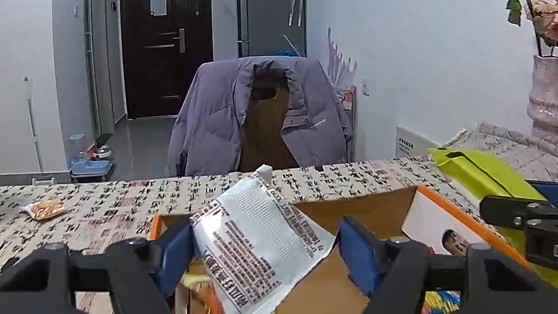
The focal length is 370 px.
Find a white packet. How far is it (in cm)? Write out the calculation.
Position in the image: (256, 244)
Opposite edges: (207, 206), (292, 288)
Span in the image = √((292 - 207)² + (288 - 206)²) = 118 px
Physical span ≈ 4.6 cm
Distance = focal length × physical span / span in the image = 370 × 4.6 / 118 = 14.4 cm
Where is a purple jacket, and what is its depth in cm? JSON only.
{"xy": [207, 132], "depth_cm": 121.3}
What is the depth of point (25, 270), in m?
0.074
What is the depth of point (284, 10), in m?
3.058
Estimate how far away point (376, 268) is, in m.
0.098
